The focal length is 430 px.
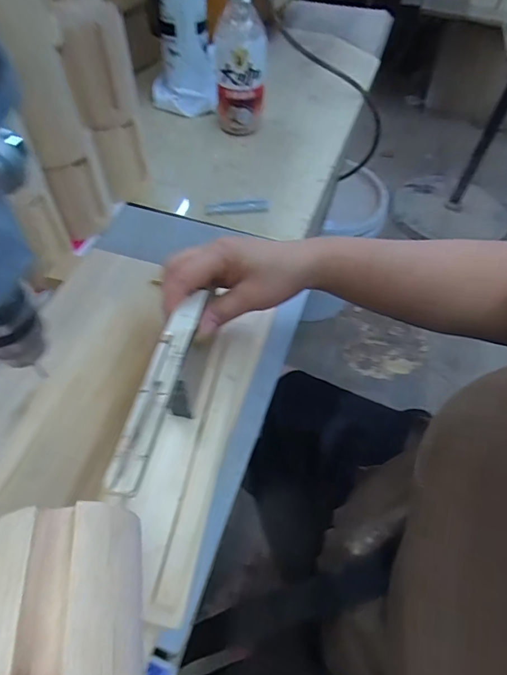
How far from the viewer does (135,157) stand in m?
0.514

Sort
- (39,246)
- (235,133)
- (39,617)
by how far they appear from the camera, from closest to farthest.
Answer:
(39,617), (39,246), (235,133)

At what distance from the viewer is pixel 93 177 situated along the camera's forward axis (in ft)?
1.543

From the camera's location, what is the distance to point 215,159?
1.940 feet

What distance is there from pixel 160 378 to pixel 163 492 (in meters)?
0.097

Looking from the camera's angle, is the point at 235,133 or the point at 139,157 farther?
the point at 235,133

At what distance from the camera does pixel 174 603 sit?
0.269 m

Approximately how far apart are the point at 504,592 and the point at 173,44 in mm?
741

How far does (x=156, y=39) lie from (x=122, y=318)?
492 mm

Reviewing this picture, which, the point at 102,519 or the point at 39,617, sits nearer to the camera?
the point at 39,617

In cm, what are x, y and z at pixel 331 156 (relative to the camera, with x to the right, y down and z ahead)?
(10.9, -25.5, 59.6)

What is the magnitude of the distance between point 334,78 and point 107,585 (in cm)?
73.0

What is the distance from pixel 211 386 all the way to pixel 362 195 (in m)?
0.771

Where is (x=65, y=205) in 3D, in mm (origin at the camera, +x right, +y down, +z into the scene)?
(-201, -141, 455)

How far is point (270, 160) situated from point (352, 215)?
0.432 m

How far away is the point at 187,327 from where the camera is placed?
293mm

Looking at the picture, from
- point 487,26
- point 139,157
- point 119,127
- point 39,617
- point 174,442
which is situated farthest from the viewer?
point 487,26

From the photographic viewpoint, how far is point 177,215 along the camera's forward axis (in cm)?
53.6

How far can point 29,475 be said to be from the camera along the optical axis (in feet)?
1.042

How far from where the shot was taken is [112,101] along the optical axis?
0.449 metres

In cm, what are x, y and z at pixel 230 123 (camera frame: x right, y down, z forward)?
(-3.4, -31.1, 61.4)

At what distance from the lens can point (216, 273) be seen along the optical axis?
1.009ft

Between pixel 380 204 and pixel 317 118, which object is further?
pixel 380 204
